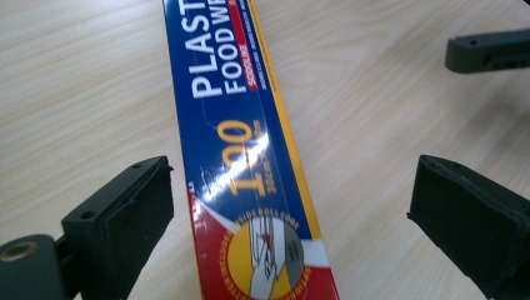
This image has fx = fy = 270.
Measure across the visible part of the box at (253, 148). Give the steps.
Physical size ~ 5.0 cm
Endpoints: (184, 158), (293, 143)
Size in the image = sqrt((293 - 184)**2 + (158 - 143)**2) = 110 px
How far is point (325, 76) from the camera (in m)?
0.216
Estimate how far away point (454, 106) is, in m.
0.231
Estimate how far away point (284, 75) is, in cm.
20.9
